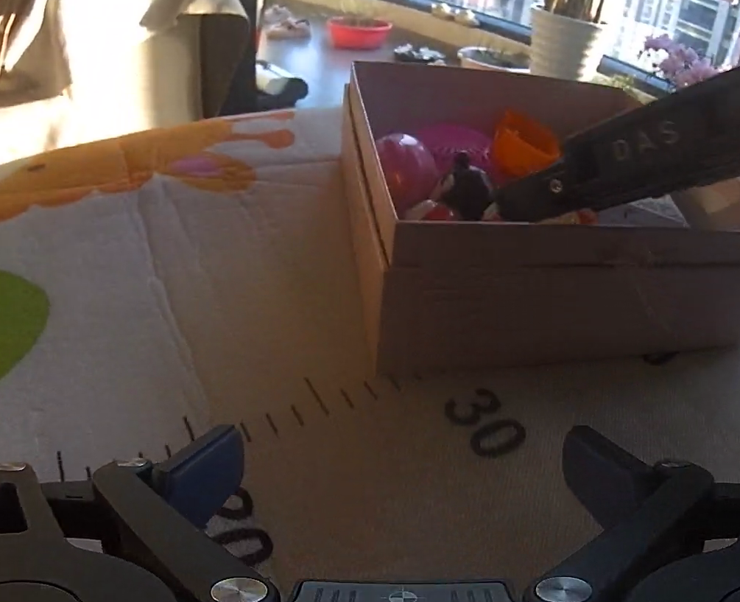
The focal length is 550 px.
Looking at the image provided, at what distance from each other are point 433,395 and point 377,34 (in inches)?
107.36

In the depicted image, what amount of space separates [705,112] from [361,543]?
0.154m

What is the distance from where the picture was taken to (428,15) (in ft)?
8.489

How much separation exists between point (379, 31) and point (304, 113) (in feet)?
8.110

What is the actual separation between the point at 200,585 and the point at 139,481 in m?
0.033

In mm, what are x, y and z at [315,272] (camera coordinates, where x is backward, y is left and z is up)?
(-264, 26, 14)

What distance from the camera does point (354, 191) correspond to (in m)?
0.274

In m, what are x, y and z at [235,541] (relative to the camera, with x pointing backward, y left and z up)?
(-0.157, 0.042, -0.074)

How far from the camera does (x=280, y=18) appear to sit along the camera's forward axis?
2.937 m

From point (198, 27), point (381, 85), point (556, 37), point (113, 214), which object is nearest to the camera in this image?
point (113, 214)

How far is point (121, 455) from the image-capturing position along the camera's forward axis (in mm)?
176

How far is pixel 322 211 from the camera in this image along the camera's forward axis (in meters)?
0.305

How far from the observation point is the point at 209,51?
0.819 m

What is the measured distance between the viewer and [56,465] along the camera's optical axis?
0.548 feet

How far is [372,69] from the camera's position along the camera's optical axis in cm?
31.8

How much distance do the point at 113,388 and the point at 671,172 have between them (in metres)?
0.205

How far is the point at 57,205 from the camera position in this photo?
29.7 centimetres

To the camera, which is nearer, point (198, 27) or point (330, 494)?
point (330, 494)

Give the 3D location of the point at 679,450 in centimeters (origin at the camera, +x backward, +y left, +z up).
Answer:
(-19.0, -12.3, -6.0)

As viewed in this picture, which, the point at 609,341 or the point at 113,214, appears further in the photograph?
the point at 113,214

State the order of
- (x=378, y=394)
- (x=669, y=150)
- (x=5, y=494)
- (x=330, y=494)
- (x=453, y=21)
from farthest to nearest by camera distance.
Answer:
(x=453, y=21)
(x=378, y=394)
(x=330, y=494)
(x=669, y=150)
(x=5, y=494)

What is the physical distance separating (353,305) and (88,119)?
713 mm

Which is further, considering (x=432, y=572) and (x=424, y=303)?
(x=424, y=303)
